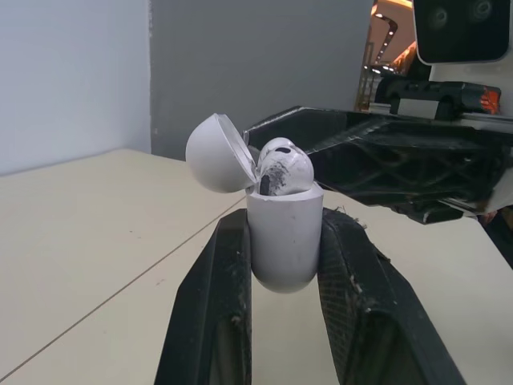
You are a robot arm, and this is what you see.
The breadth of the lid is about 1.6 centimeters.
Taking depth into account, the white earbud case and the lid are 2.7 centimeters apart.
